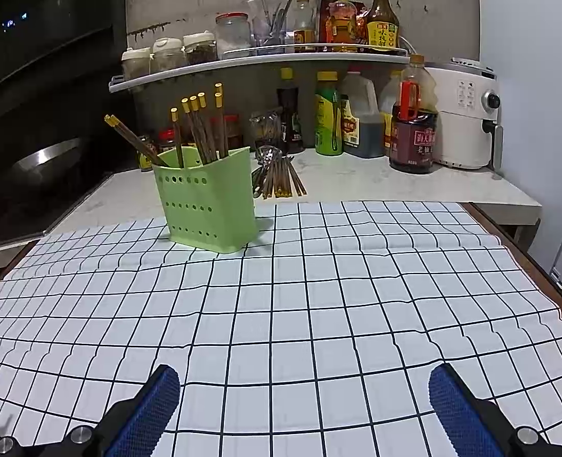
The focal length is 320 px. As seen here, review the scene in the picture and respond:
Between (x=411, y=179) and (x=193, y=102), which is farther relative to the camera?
(x=411, y=179)

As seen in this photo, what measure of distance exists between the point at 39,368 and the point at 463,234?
616 mm

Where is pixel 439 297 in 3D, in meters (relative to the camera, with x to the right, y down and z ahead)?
(0.181, 0.074, 0.323)

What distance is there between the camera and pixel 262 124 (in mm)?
847

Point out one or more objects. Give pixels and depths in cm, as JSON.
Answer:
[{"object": "white grid cloth", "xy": [299, 315], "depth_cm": 31.9}, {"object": "green perforated utensil holder", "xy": [209, 199], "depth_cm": 41.0}, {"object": "white appliance", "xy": [465, 115], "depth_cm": 66.7}]

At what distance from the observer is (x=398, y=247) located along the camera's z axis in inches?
16.55

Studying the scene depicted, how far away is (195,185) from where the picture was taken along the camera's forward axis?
16.15 inches

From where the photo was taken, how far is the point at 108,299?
14.52 inches

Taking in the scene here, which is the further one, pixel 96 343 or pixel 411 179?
pixel 411 179

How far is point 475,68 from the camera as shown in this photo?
0.613m

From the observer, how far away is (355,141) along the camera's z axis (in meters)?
0.831

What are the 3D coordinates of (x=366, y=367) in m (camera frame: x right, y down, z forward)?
(0.074, 0.121, 0.250)

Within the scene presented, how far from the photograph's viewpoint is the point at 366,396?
0.224m

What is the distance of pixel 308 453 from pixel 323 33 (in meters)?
0.891

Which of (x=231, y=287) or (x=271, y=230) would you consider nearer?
(x=231, y=287)

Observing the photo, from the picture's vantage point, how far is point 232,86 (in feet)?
2.787

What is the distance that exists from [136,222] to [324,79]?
0.588 m

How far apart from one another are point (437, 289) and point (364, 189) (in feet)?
1.086
